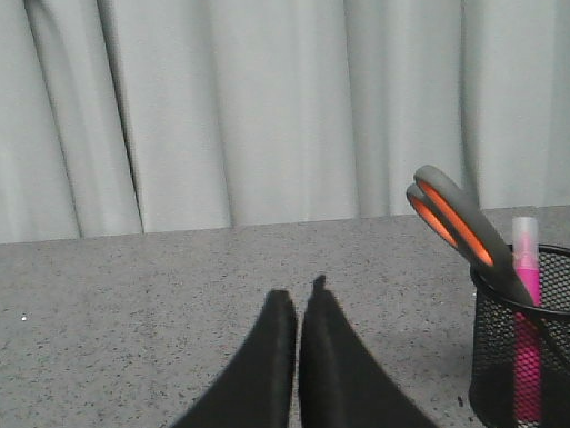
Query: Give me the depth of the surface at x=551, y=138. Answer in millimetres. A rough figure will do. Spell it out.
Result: Six hundred forty-six millimetres.
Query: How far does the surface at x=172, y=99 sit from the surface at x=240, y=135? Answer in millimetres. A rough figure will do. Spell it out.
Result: Ninety-six millimetres.
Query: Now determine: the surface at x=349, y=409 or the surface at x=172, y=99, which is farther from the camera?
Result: The surface at x=172, y=99.
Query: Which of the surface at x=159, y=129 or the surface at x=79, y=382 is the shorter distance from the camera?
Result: The surface at x=79, y=382.
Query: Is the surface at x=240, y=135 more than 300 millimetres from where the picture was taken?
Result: Yes.
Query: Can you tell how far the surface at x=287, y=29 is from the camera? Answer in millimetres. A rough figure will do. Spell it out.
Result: Five hundred ninety-four millimetres.
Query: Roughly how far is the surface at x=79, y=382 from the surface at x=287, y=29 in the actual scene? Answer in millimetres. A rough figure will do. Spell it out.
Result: Four hundred one millimetres.
